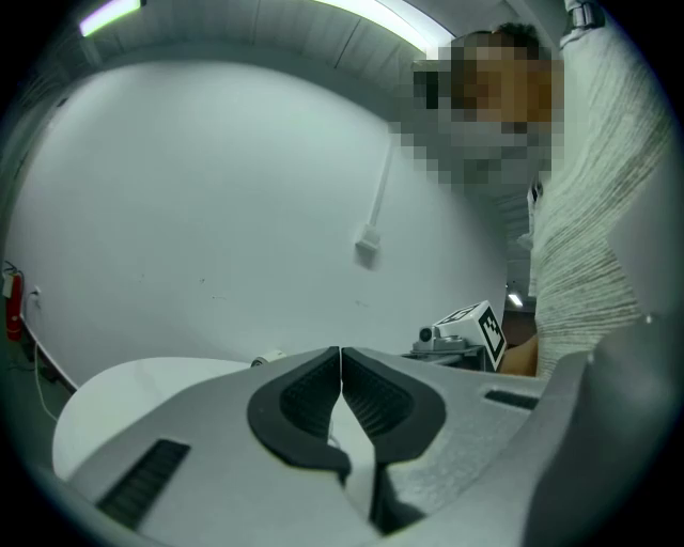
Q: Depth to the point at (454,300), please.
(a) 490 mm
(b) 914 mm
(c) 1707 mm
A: b
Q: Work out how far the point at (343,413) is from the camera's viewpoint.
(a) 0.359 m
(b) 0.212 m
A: a
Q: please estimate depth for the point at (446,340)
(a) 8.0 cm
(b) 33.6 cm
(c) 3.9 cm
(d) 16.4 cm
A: d
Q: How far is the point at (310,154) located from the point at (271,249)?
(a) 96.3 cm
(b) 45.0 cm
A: b
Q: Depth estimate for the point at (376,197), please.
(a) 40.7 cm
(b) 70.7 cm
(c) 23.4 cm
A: b
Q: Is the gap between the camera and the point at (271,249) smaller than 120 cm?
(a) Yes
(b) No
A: a
